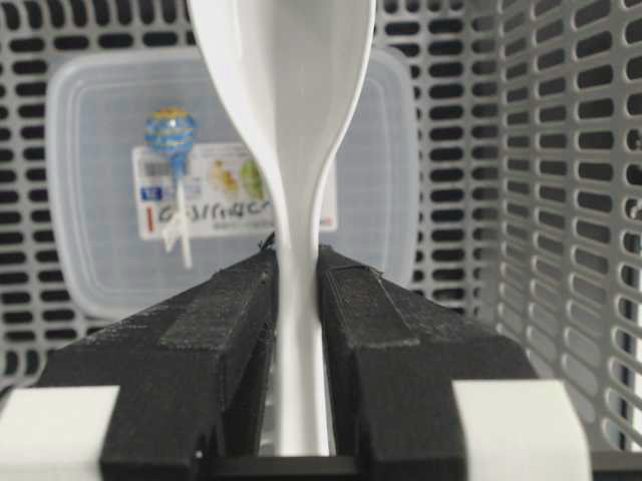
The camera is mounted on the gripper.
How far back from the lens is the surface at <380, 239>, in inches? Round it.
15
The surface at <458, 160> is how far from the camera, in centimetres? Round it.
43
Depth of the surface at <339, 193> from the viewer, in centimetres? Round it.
37
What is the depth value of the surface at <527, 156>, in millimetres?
391
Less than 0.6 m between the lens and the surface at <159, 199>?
Yep.
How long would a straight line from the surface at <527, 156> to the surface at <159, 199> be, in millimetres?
223
